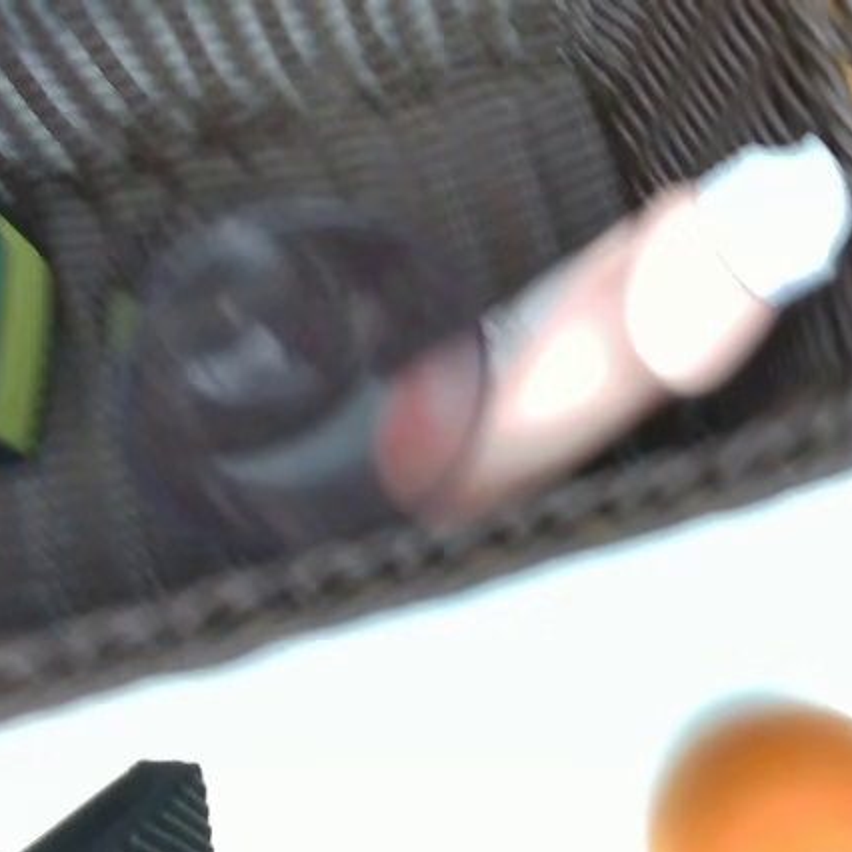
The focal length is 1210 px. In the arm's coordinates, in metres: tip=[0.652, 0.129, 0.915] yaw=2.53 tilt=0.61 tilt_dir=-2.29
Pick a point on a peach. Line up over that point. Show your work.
Peach: at (791, 825)
Going straight down, the gripper lands at: (542, 755)
Gap right in the picture ≈ 0.049 m
Gap up in the picture ≈ -0.014 m
Picture right, in the arm's axes = (cos(yaw), sin(yaw)) = (cos(2.53), sin(2.53)) = (-0.819, 0.574)
Picture up, in the arm's axes = (-sin(yaw), cos(yaw)) = (-0.574, -0.819)
Move = gap right · picture right + gap up · picture up = 0.049 · (-0.819, 0.574) + (-0.014) · (-0.574, -0.819) = (-0.032, 0.040) m
Target = tip + move = (0.652, 0.129) + (-0.032, 0.040) = (0.620, 0.169) m
Distance to move = √((-0.032)² + 0.040²) = 0.051 m
Lined up already (within 0.02 m)? 0.051 ≥ 0.02, so no
